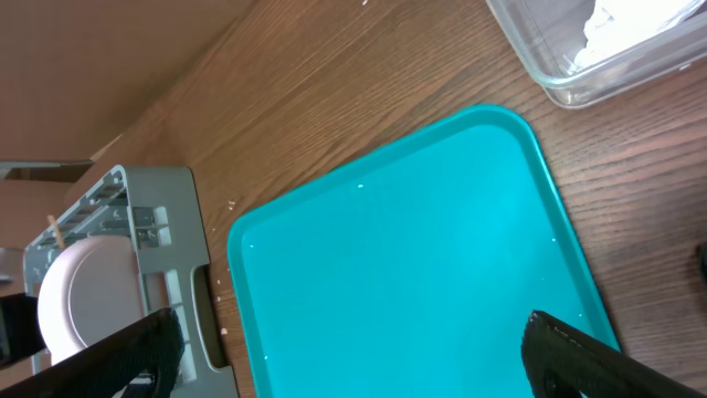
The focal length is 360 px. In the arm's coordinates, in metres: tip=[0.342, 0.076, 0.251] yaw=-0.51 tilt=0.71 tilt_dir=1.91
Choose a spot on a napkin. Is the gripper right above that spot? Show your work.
Napkin: at (619, 23)
Going straight down, the gripper lands at: (513, 242)
Error right in the picture ~ 0.075 m
Error up in the picture ~ 0.157 m
Picture right, in the arm's axes = (cos(yaw), sin(yaw)) = (cos(-0.51), sin(-0.51)) = (0.873, -0.488)
Picture up, in the arm's axes = (-sin(yaw), cos(yaw)) = (0.488, 0.873)
Move = error right * picture right + error up * picture up = 0.075 * (0.873, -0.488) + 0.157 * (0.488, 0.873) = (0.142, 0.100) m
Goal = tip + move = (0.342, 0.076) + (0.142, 0.100) = (0.484, 0.176) m
Distance to move = sqrt(0.142**2 + 0.100**2) = 0.174 m
Lined up (within 0.02 m)? 0.174 >= 0.02, so no
